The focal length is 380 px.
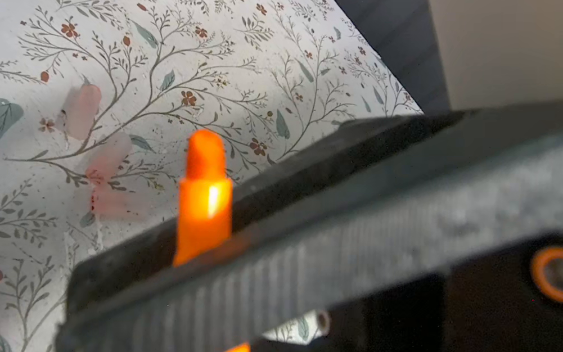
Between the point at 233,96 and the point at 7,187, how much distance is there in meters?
0.215

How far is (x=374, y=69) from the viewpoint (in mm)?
607

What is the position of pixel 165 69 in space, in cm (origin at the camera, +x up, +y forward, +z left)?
(8.6, 31.0, 10.0)

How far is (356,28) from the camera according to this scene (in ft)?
2.277

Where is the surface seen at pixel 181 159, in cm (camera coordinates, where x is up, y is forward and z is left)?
(1.2, 27.8, 7.7)

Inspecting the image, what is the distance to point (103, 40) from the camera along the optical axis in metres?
0.276

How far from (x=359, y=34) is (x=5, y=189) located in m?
0.569

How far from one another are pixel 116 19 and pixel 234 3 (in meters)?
0.172

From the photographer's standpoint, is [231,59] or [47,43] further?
[231,59]

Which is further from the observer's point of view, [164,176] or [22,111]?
[164,176]

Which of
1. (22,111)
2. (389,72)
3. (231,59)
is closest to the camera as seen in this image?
(22,111)

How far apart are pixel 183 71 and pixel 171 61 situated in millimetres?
14

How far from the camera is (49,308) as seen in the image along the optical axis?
0.175m

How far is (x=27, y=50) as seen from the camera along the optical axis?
0.741 ft

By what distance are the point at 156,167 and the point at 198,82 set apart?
0.103 metres

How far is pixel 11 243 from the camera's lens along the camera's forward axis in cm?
17.4

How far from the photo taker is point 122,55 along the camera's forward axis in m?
0.284

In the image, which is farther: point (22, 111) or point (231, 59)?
point (231, 59)

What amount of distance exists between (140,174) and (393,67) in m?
0.549

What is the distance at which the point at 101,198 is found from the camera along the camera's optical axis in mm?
219

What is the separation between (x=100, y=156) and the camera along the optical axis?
23.1 cm

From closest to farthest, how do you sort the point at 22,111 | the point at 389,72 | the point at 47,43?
the point at 22,111
the point at 47,43
the point at 389,72

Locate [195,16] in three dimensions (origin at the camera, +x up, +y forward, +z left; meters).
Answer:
(0.153, 0.373, 0.089)
